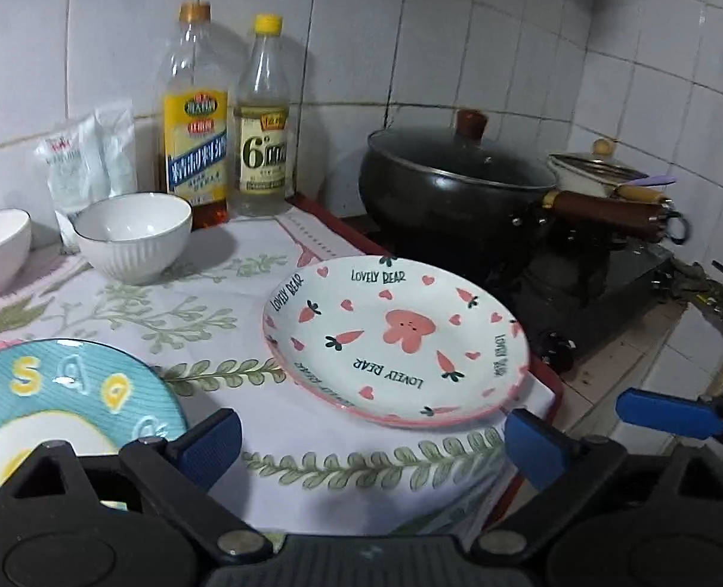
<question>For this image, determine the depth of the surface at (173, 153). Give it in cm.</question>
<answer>42.9 cm, roughly.</answer>
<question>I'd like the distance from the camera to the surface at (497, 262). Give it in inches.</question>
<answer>19.9 in or so.</answer>
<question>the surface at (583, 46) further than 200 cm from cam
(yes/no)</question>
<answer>No.</answer>
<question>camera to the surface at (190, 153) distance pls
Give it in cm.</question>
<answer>The depth is 44.0 cm.</answer>
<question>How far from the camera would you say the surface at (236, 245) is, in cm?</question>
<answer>Approximately 46.9 cm.</answer>
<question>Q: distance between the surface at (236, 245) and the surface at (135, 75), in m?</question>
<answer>Best guess: 0.232 m.</answer>
